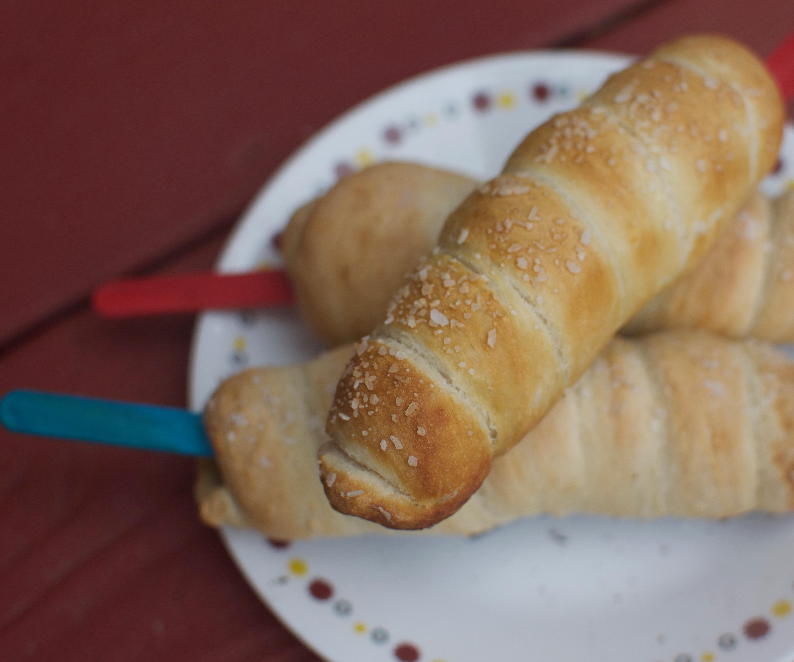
Question: The second pretzel roll @ (545, 274) less wide than 2 centimeters?
Answer: no

Question: How wide is the red popsicle stick @ (191, 293) where the fingers would close on it?
Answer: approximately 0.9 centimeters

Question: From the camera's point of view, which is nearer: the red popsicle stick @ (191, 293) or the second pretzel roll @ (545, 274)?
Answer: the second pretzel roll

Question: real length of the second pretzel roll @ (545, 274)?
Answer: approximately 12.2 centimeters

